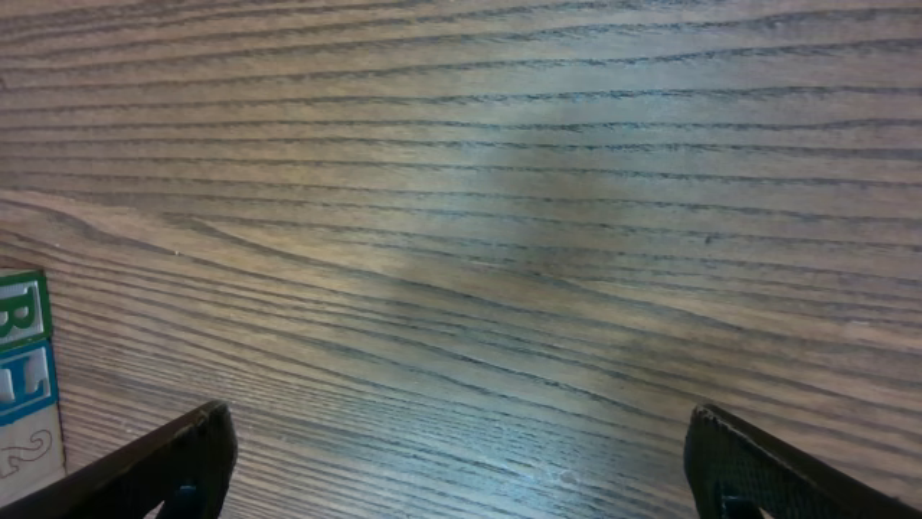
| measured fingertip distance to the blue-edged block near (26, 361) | 208 mm |
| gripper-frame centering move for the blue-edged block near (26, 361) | left: 182 mm; down: 50 mm |
